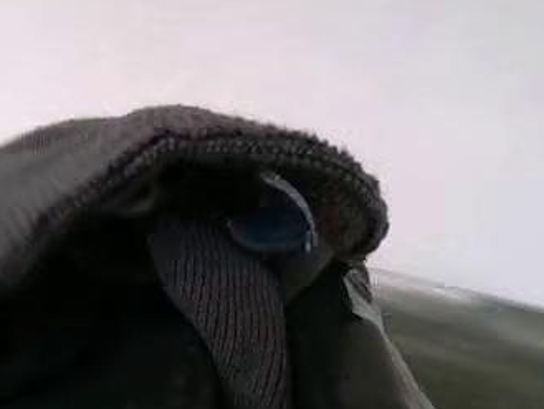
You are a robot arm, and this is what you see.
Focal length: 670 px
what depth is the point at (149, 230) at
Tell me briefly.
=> The depth at the point at (149, 230) is 72 millimeters.
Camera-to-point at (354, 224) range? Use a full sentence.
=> From where the picture was taken, the point at (354, 224) is about 81 millimeters away.
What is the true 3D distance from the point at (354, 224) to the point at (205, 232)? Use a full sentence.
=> The point at (205, 232) lies at a distance from the point at (354, 224) of about 19 millimeters.
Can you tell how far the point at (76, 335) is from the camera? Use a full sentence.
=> The camera sees the point at (76, 335) at a depth of 73 millimeters.
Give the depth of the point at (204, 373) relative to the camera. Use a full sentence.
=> The point at (204, 373) lies at roughly 66 millimeters from the camera.
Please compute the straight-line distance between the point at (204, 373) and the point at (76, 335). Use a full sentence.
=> The estimated distance from the point at (76, 335) to the point at (204, 373) is 17 millimeters.
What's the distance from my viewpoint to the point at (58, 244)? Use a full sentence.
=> The camera is separated from the point at (58, 244) by 64 millimeters.
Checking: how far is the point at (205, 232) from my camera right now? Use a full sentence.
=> Along the camera's viewing axis, the point at (205, 232) is 73 millimeters out.
